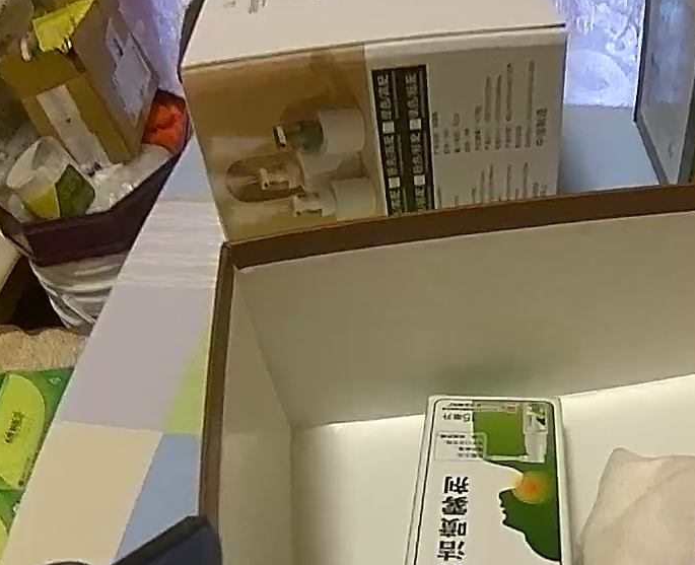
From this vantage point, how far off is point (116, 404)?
around 379 mm
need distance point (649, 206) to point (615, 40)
around 1198 mm
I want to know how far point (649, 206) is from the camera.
around 263 mm
